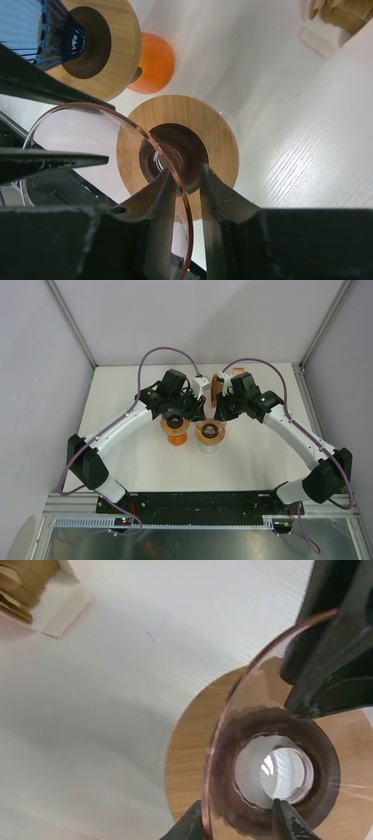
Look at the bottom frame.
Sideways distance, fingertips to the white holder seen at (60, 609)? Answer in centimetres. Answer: left 14.6 cm
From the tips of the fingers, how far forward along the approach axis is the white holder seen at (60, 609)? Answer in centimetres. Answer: 22.8 cm
